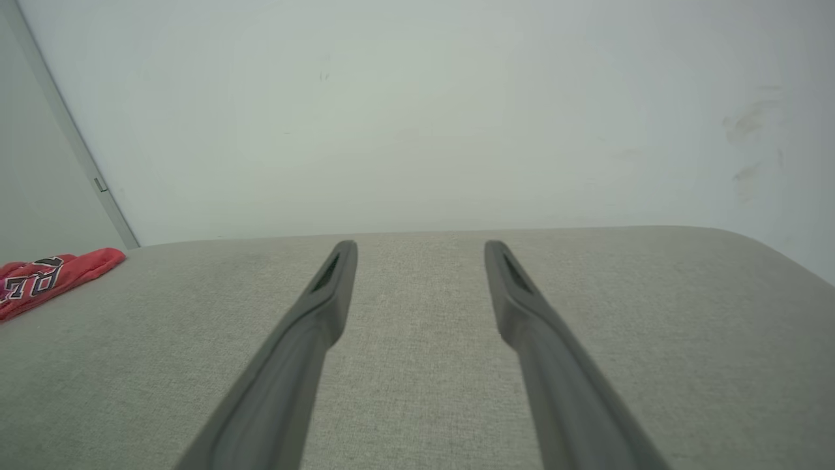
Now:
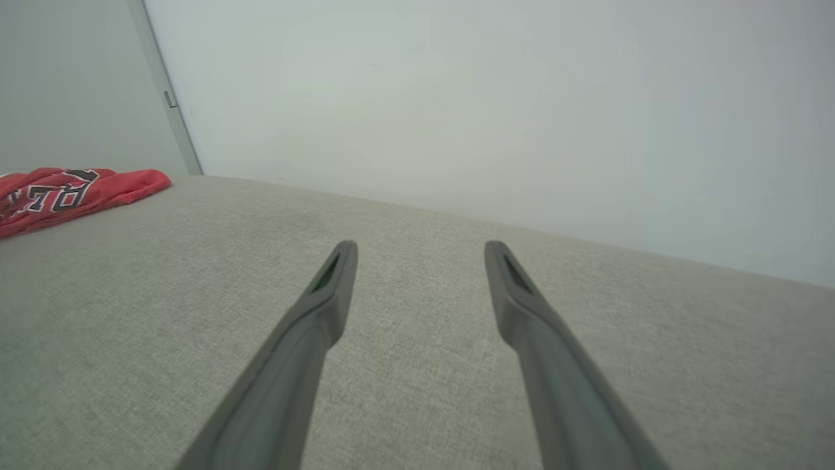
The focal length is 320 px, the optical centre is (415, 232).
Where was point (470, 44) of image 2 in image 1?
[356, 110]
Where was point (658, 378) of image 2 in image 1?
[476, 290]
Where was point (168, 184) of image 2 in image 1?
[124, 257]
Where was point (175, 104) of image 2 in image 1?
[105, 188]
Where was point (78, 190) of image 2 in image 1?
[51, 275]
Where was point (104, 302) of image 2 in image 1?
[118, 339]
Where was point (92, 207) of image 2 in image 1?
[65, 287]
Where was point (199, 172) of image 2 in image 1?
[137, 246]
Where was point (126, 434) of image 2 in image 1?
[173, 392]
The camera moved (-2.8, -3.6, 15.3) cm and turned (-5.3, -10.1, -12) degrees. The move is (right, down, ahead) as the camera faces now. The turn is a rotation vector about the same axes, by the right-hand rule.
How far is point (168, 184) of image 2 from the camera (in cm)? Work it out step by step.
Match in image 1: (124, 257)
Lens distortion: too large to triangulate
Depth by eye ≈ 49.5 cm
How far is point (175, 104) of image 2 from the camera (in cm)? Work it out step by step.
Match in image 1: (105, 188)
Lens distortion: too large to triangulate
Depth by eye ≈ 74.9 cm
